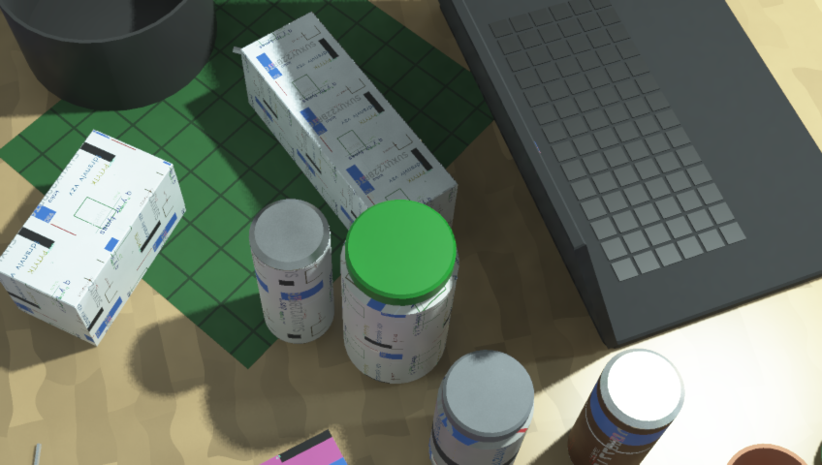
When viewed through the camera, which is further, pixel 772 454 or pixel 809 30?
pixel 809 30

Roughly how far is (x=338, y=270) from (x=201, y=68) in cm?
22.4

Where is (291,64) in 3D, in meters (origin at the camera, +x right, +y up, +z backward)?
(-0.093, 0.130, -0.864)

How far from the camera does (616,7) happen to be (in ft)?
3.223

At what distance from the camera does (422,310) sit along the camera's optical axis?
70.8cm

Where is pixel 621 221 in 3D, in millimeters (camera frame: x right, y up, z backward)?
(167, 9, -880)

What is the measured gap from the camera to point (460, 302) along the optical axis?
856 millimetres

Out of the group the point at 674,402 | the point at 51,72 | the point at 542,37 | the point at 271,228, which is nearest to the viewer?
the point at 674,402

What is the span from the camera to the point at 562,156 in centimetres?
90.7

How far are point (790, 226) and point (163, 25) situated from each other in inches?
20.35

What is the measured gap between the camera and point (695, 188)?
0.898 metres

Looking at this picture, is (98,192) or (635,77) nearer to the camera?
(98,192)

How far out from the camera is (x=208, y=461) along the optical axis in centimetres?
79.1

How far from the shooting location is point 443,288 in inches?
28.03

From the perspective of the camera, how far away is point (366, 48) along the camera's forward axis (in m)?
0.966

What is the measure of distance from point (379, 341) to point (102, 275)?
0.204 metres

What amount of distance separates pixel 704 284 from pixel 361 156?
0.925 ft
